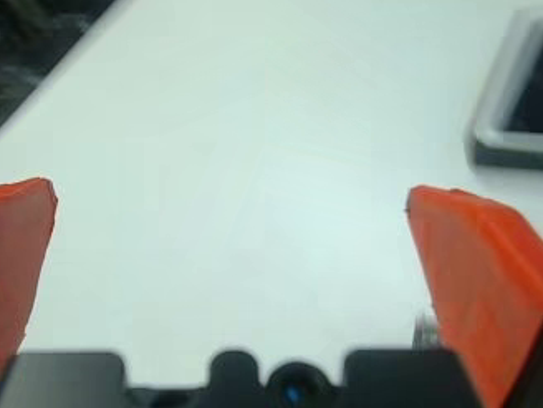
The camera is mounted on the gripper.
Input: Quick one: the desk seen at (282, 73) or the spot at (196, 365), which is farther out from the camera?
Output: desk seen at (282, 73)
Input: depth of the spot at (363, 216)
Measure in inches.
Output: 11.6
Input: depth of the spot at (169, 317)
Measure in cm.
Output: 30.8
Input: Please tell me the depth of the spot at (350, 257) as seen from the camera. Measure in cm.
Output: 27.9
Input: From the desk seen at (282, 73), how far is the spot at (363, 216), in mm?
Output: 181
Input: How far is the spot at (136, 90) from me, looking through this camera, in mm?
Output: 523
